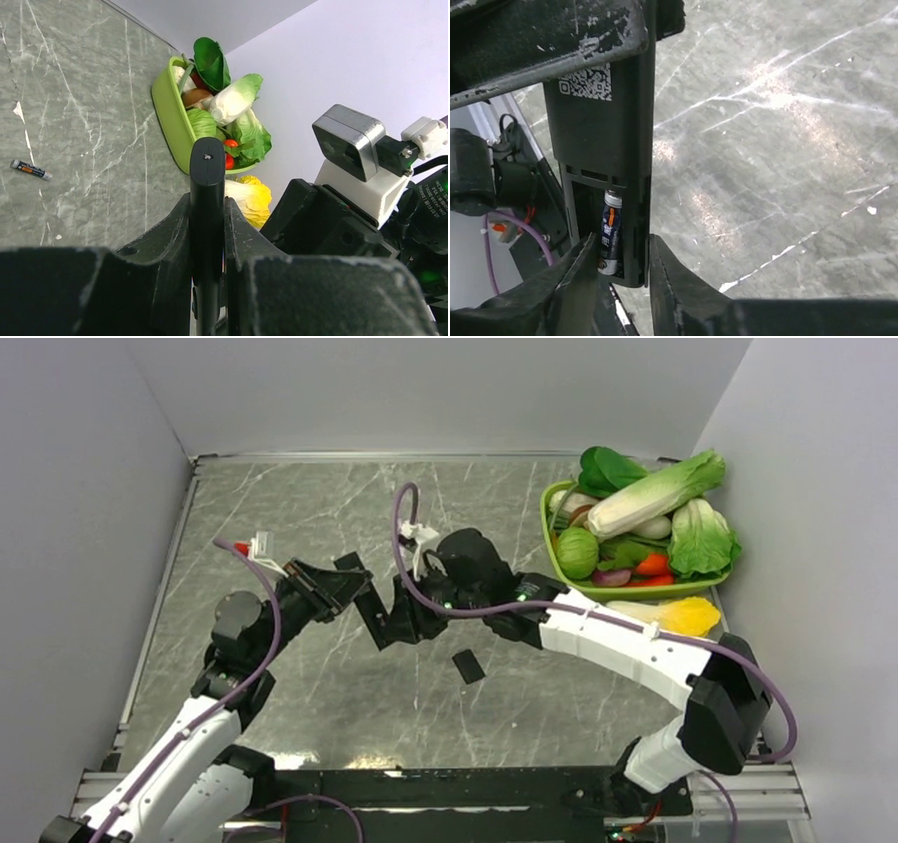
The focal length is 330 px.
Question: How far left or right should I steer the arm to line up with the remote control seen at x=603, y=125 in centimetres?
Answer: 0.5 centimetres left

Question: Checking: how far is the remote control seen at x=603, y=125 from my camera right now in centimetres?
Answer: 10.6 centimetres

